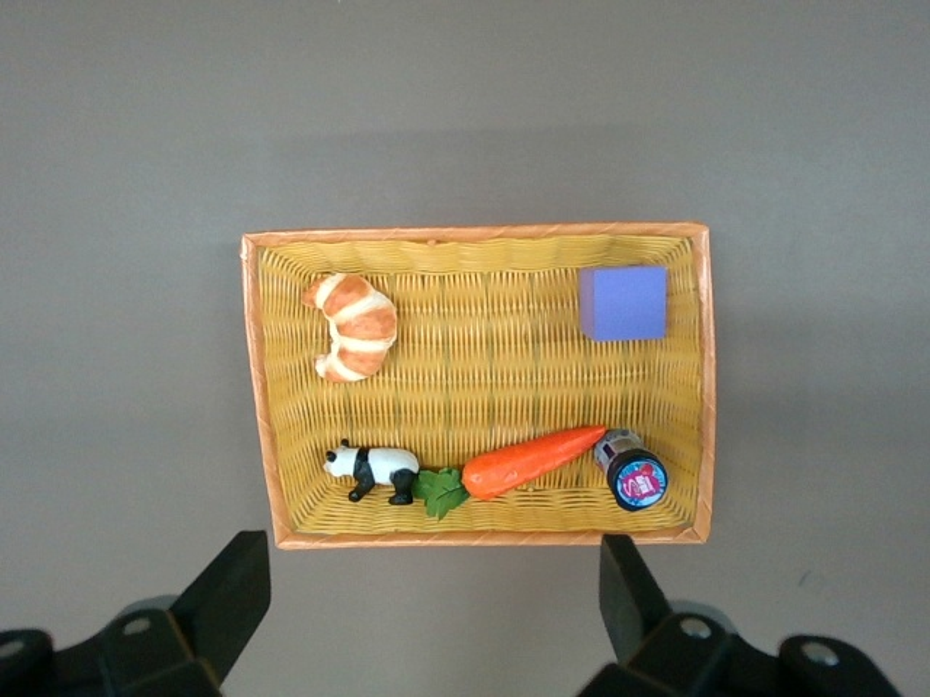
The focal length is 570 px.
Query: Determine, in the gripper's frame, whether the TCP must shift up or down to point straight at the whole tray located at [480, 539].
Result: To aim directly at the whole tray located at [480, 539], the end effector must shift, in its own frame, down.
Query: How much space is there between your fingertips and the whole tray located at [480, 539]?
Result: The whole tray located at [480, 539] is 36.1 cm away.
